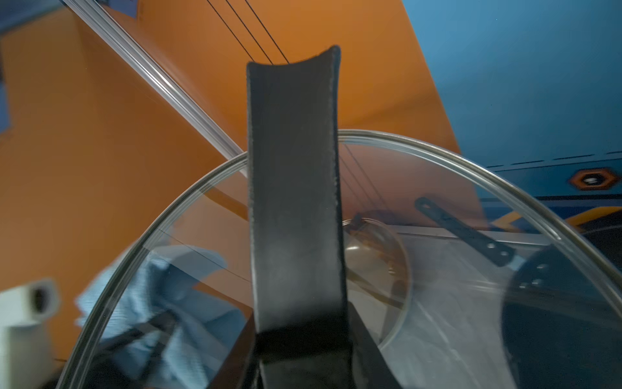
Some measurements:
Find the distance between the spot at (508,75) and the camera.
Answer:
27 cm
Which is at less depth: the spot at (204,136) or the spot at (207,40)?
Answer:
The spot at (207,40)
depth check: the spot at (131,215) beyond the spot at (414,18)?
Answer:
Yes
